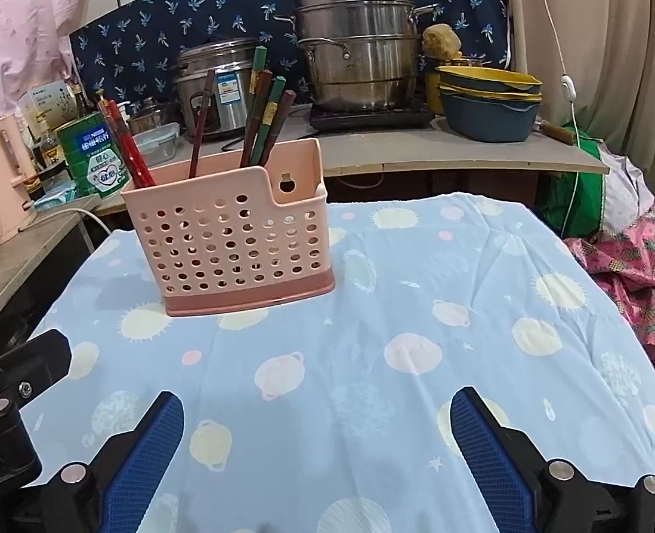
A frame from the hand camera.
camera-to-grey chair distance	Not in view.
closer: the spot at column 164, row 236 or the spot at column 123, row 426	The spot at column 123, row 426.
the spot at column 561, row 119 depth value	938 mm.
